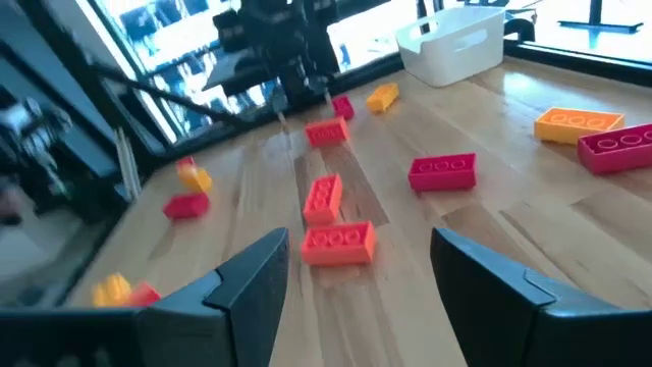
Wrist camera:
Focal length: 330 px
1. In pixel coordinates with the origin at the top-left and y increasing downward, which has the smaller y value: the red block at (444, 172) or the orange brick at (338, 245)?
The red block
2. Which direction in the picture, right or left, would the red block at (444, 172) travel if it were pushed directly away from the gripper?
Right
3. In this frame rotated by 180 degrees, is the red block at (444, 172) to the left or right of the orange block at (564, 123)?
Right
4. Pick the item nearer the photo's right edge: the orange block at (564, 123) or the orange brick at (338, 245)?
The orange block
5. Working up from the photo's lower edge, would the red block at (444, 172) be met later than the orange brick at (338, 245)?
Yes
